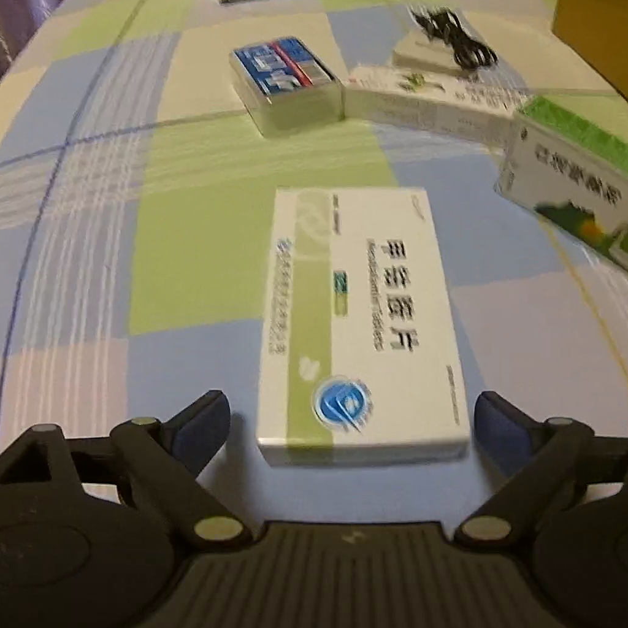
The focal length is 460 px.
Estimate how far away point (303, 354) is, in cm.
15.8
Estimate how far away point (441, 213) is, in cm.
23.8
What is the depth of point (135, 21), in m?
0.399
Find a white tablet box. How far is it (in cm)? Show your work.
Position in the image: (359, 320)
Endpoints: (263, 327), (453, 324)
Span in pixels = √((453 - 263)² + (327 - 324)²) = 190 px
Actual span ≈ 7.0 cm
Distance from the camera = focal length · actual span / span in pixels = 460 · 7.0 / 190 = 16.9 cm
